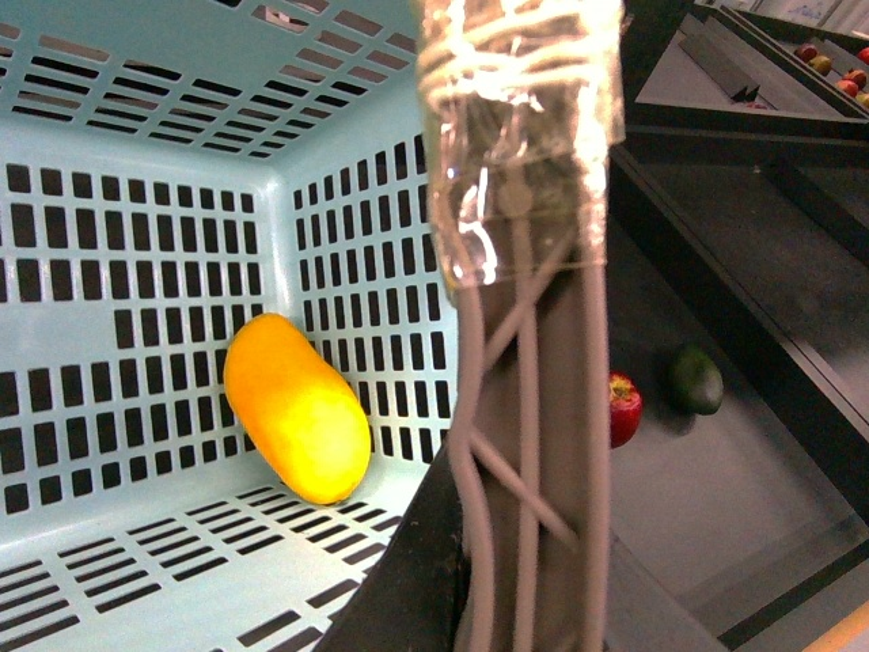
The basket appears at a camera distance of 0.287 m.
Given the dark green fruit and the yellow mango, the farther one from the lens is the dark green fruit.
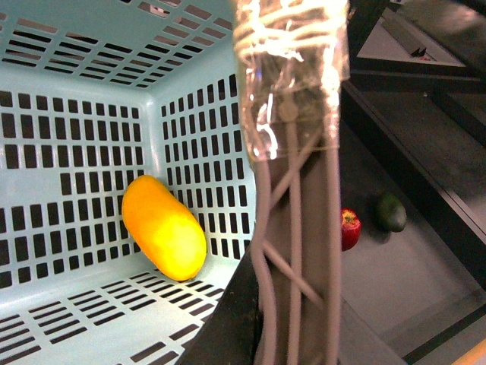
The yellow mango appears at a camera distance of 0.275 m.
